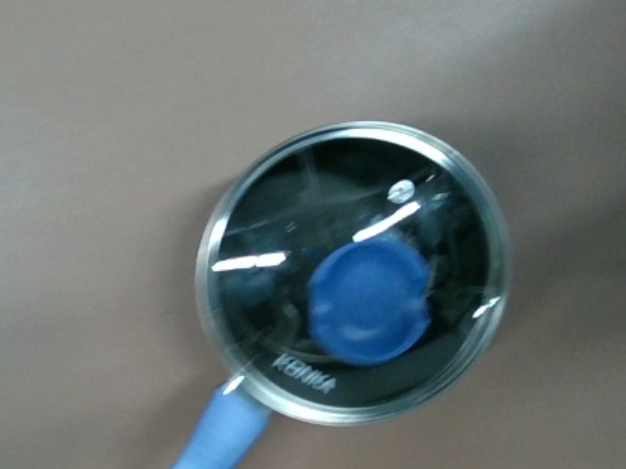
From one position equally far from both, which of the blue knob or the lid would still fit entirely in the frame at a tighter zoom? The blue knob
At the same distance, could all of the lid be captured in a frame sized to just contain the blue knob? No
